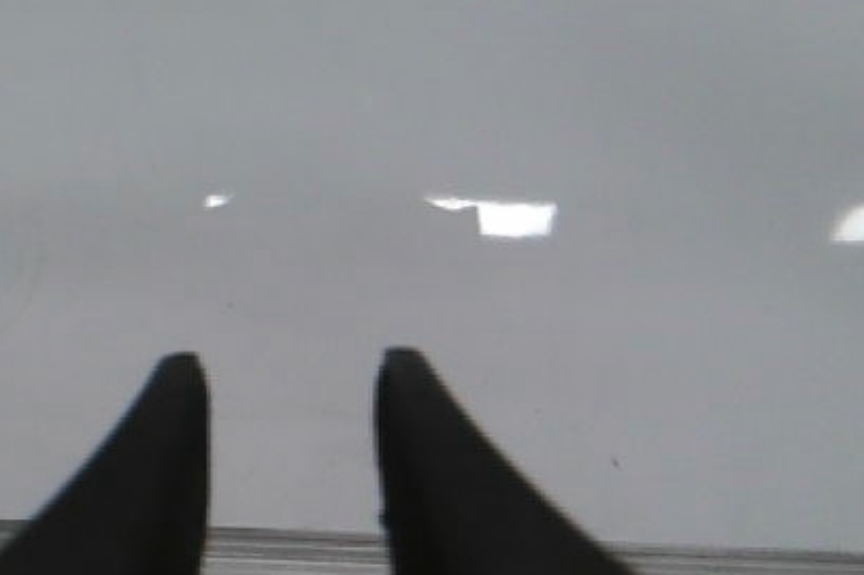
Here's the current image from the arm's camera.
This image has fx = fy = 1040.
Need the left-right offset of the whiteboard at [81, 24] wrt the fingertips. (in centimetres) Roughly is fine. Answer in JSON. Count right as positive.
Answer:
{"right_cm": -6}
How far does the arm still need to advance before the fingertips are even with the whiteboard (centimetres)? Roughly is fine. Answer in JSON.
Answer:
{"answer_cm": 20}
